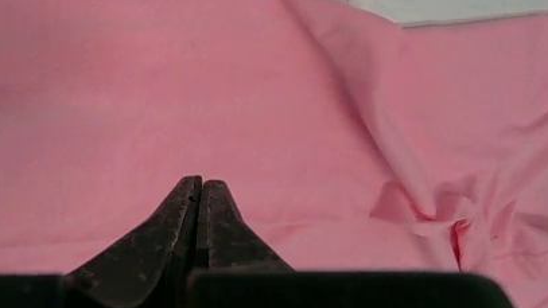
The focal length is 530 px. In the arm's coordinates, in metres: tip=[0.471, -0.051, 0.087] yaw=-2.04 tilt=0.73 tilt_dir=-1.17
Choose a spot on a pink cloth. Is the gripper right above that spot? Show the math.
Pink cloth: at (8, 100)
Spot straight below the gripper: (123, 124)
Gap right in the picture ≈ -0.040 m
Gap up in the picture ≈ 0.015 m
Picture right, in the arm's axes = (cos(yaw), sin(yaw)) = (cos(-2.04), sin(-2.04)) = (-0.452, -0.892)
Picture up, in the arm's axes = (-sin(yaw), cos(yaw)) = (0.892, -0.452)
Move = gap right × picture right + gap up × picture up = -0.040 × (-0.452, -0.892) + 0.015 × (0.892, -0.452) = (0.031, 0.029) m
New position = tip + move = (0.471, -0.051) + (0.031, 0.029) = (0.502, -0.022) m
Length of the move = √(0.031² + 0.029²) = 0.042 m
Lined up (within 0.02 m)? 0.042 ≥ 0.02, so no
